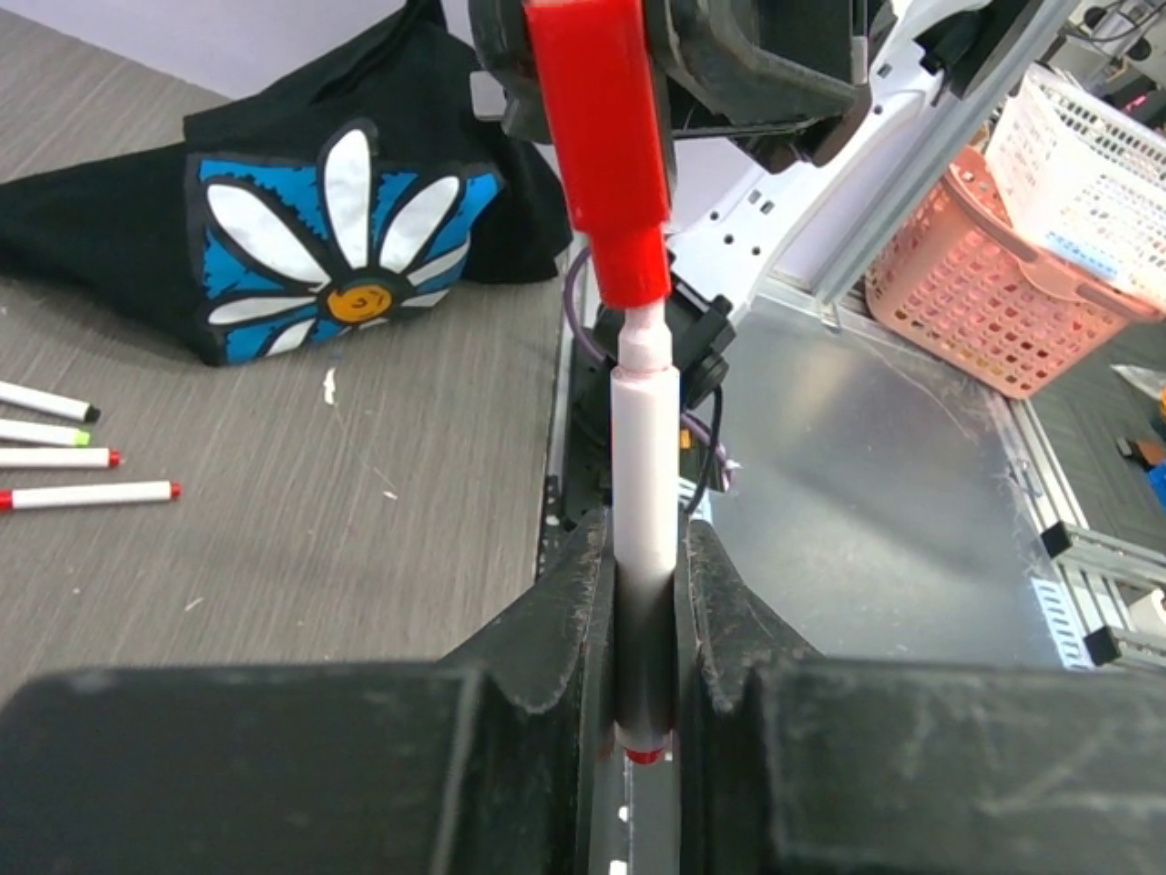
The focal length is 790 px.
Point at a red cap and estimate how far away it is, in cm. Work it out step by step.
Location: (620, 117)
Opposite edges: (558, 158), (661, 142)
Size in the image = sqrt((661 - 558)^2 + (158 - 142)^2) = 104 px
True size ≈ 1.1 cm
Depth = focal length * true size / size in the image = 790 * 1.1 / 104 = 8.4 cm
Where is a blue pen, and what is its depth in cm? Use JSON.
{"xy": [62, 405], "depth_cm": 41.9}
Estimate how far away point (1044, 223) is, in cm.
75.9
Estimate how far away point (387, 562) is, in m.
0.454
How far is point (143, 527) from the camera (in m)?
0.406
